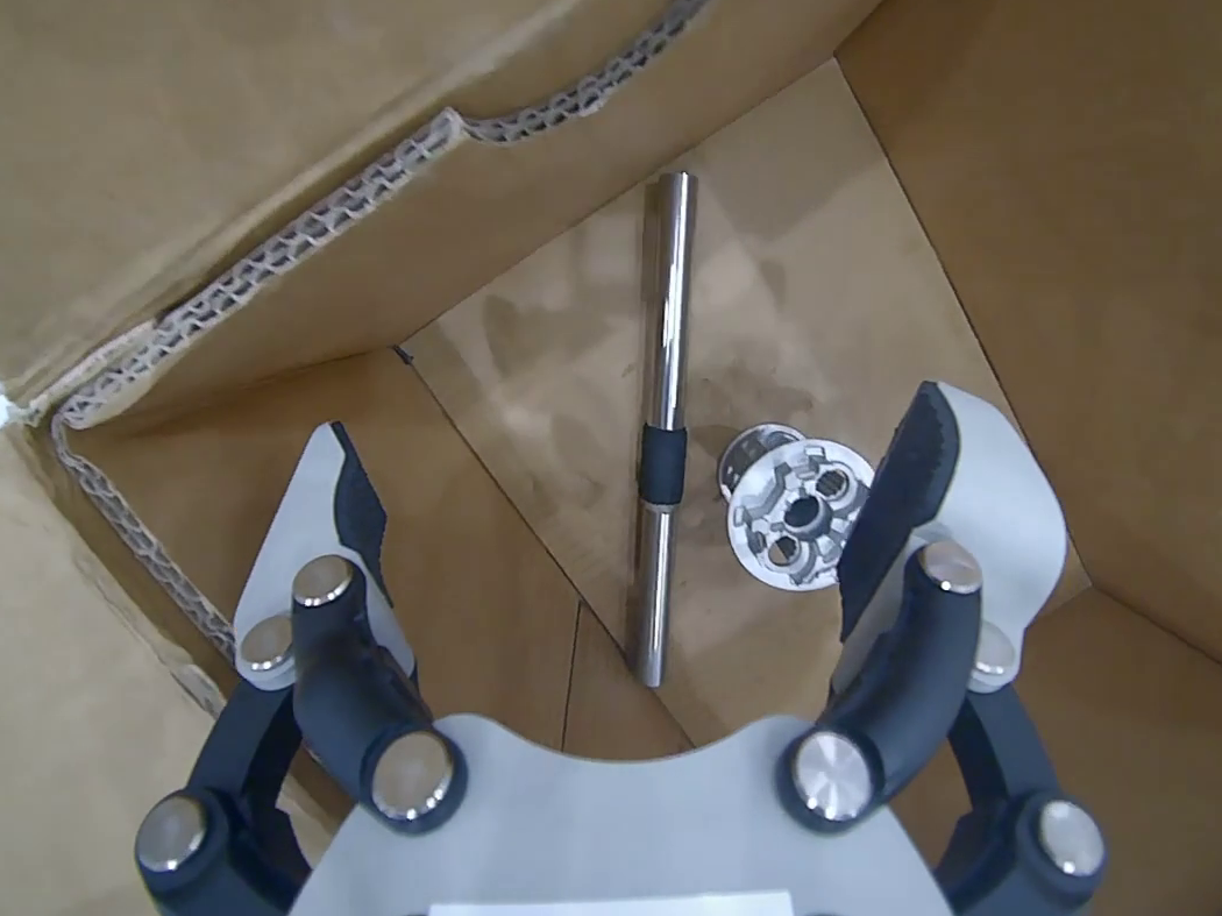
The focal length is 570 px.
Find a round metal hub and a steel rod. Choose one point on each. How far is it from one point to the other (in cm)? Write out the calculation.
Round metal hub: at (787, 526), depth ≈ 24.2 cm
Steel rod: at (667, 357), depth ≈ 26.0 cm
Difference in the image plane ≈ 8.8 cm
Depth difference = 26.0 - 24.2 = 1.8 cm
Total distance = √(difference in the image plane² + depth difference²) = √(8.8² + 1.8²) = 9.0 cm
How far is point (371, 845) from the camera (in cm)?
6.1
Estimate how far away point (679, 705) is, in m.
0.31
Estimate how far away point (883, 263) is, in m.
0.28
